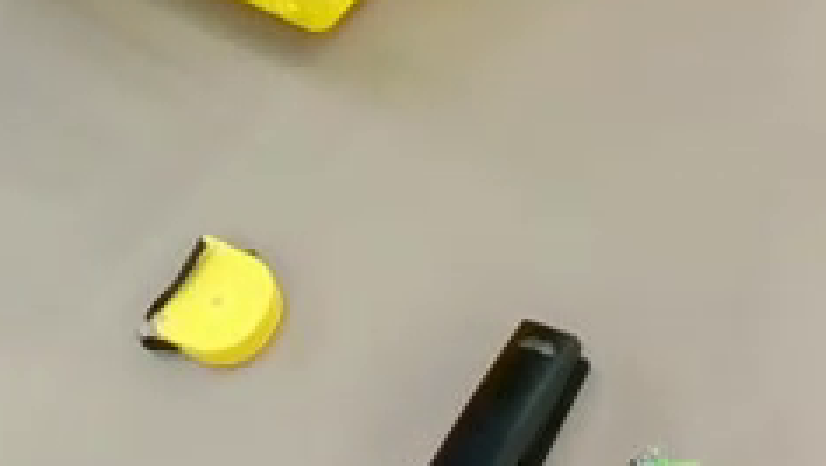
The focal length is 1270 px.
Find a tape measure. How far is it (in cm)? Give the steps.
Pixel: (222, 310)
Edges: (168, 287), (276, 330)
Apparent size = √((276 − 168)² + (330 − 287)²) = 116 px
True size ≈ 5.9 cm
Distance from the camera = focal length × true size / apparent size = 1270 × 5.9 / 116 = 64.6 cm
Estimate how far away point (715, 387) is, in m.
0.54
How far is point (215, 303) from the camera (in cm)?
62.4
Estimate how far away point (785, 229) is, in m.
0.57
